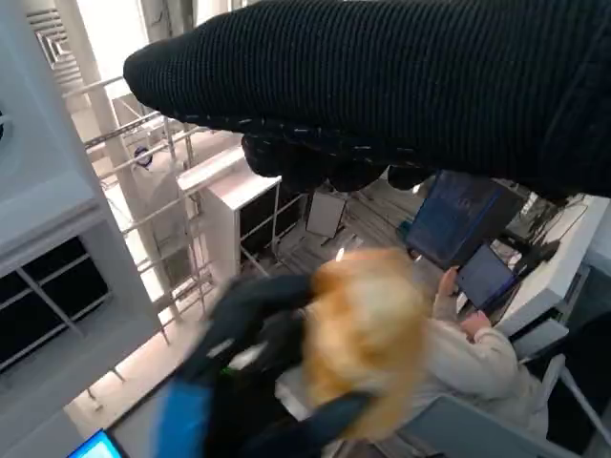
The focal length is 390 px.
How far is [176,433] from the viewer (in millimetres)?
161

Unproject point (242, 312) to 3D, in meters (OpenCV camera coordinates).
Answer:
(-0.032, 0.043, 0.194)

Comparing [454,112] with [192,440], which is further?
[192,440]

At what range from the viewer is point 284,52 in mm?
67

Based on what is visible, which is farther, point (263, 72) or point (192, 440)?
point (192, 440)

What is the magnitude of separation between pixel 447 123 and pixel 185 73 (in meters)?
0.050

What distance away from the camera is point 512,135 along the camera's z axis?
0.197 feet

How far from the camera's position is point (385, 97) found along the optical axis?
0.212ft

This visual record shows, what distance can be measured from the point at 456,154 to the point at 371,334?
0.104m

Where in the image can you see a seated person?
(477,358)

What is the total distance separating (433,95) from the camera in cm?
6.3

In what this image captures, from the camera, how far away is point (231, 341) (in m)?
0.186

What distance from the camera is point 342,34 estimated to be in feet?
0.213

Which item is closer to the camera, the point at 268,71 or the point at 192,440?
the point at 268,71

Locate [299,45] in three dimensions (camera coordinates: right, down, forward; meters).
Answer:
(-0.001, -0.031, 0.066)

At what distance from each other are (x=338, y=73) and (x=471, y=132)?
2.4 centimetres

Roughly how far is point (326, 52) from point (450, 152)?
0.027 m

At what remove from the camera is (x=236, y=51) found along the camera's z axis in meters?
0.071
